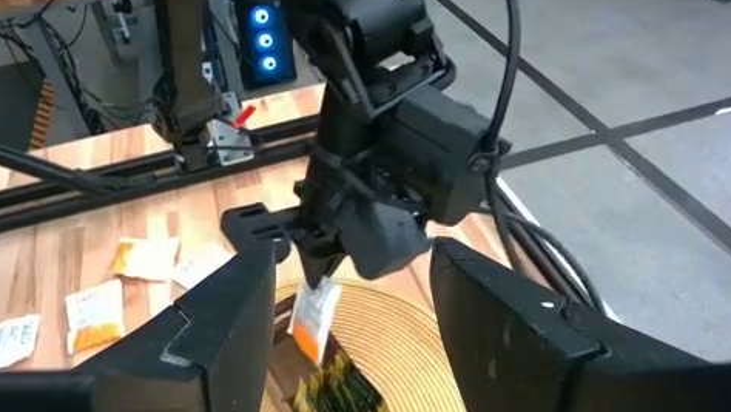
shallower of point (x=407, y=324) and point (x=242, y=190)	point (x=407, y=324)
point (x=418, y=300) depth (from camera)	58.8 cm
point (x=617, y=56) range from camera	254.1 cm
